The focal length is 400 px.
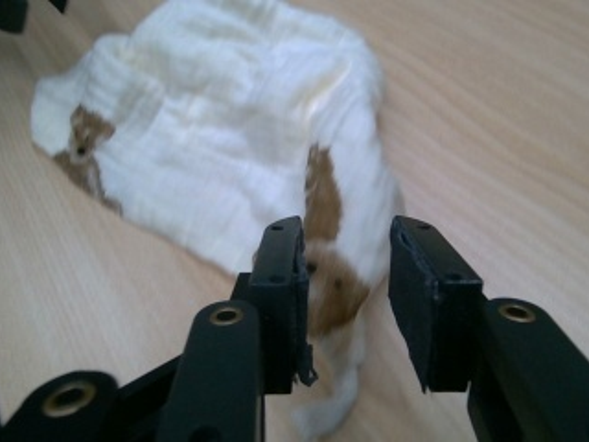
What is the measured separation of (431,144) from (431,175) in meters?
0.020

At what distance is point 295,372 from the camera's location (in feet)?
0.248

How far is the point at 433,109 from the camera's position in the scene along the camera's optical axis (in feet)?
0.695

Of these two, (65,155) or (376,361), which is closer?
(376,361)

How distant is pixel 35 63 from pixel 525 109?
30.5 centimetres

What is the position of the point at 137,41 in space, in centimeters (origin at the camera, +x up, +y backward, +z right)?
(9.5, -21.5, -8.3)

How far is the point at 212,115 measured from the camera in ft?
0.672

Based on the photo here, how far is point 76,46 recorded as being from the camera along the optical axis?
0.278m

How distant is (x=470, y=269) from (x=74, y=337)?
0.157m

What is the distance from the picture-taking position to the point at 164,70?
0.694 feet

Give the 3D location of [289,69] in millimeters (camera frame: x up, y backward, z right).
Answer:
(72, -190, -2)

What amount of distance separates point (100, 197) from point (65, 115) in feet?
0.234

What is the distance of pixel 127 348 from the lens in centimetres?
15.9

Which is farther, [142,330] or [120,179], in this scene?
[120,179]

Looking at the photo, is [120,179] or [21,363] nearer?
[21,363]

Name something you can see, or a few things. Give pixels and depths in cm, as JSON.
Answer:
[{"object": "cloth", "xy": [219, 139], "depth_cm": 20.2}]

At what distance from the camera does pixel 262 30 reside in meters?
0.208

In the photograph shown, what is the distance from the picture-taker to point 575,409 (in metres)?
0.047
